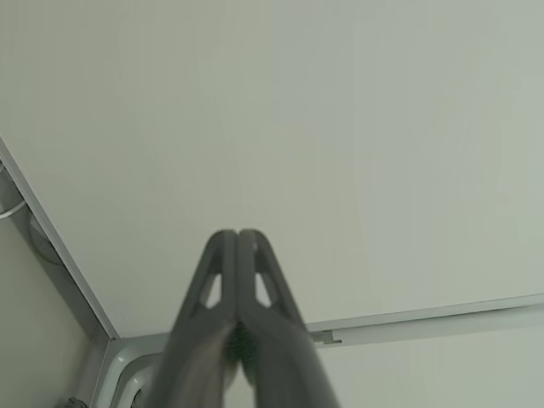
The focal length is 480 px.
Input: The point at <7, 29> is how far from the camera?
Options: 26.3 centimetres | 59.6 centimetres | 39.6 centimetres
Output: 59.6 centimetres
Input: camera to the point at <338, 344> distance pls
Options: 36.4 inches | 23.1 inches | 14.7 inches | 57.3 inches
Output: 36.4 inches
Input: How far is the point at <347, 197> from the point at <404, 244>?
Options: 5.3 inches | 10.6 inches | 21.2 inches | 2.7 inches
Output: 5.3 inches
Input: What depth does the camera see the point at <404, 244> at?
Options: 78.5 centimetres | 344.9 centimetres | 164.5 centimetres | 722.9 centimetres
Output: 78.5 centimetres
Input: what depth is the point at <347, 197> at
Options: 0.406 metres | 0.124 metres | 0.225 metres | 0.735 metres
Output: 0.735 metres
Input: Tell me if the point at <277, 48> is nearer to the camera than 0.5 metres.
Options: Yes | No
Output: No
